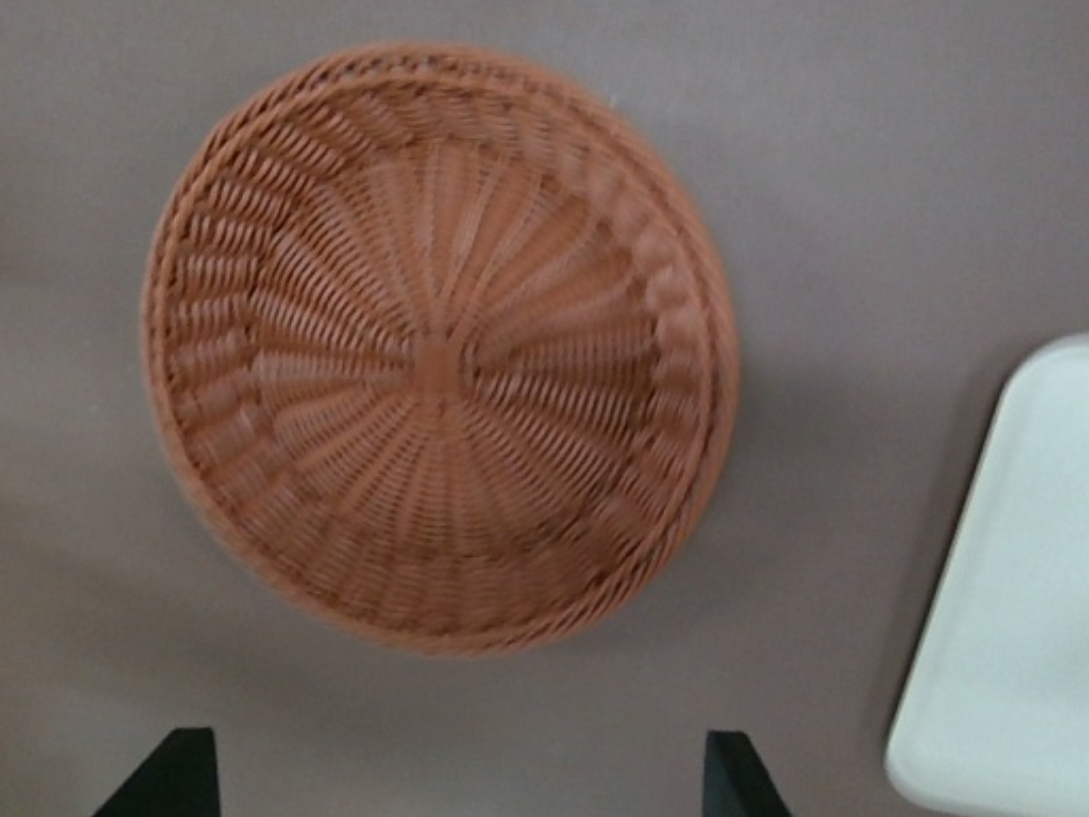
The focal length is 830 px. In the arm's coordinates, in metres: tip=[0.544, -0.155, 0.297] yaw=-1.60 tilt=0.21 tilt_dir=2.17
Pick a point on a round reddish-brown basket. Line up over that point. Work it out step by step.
Round reddish-brown basket: at (441, 326)
Spot straight below the gripper: (595, 423)
Gap right in the picture: about -0.078 m
Gap up in the picture: about 0.049 m
Picture right, in the arm's axes = (cos(yaw), sin(yaw)) = (cos(-1.60), sin(-1.60)) = (-0.029, -1.000)
Picture up, in the arm's axes = (-sin(yaw), cos(yaw)) = (1.000, -0.029)
Move = gap right * picture right + gap up * picture up = -0.078 * (-0.029, -1.000) + 0.049 * (1.000, -0.029) = (0.051, 0.077) m
Goal = tip + move = (0.544, -0.155) + (0.051, 0.077) = (0.595, -0.078) m
Distance to move = sqrt(0.051^2 + 0.077^2) = 0.092 m
Lined up already (within 0.02 m)? 0.092 >= 0.02, so no
